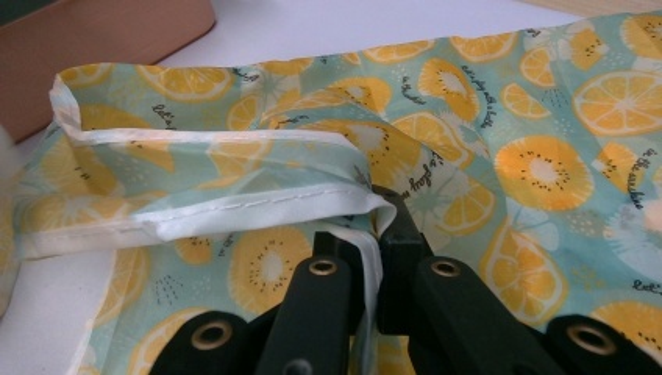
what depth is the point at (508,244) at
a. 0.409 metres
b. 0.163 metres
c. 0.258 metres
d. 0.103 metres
b.
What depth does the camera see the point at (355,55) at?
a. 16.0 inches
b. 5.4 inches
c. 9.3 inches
c.
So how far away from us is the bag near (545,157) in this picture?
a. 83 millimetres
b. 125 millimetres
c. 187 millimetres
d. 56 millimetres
c.
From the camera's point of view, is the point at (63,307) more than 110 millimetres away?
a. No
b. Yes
b.
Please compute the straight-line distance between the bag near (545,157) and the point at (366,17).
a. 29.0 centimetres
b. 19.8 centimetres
b.
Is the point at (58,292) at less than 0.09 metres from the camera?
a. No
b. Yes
a.
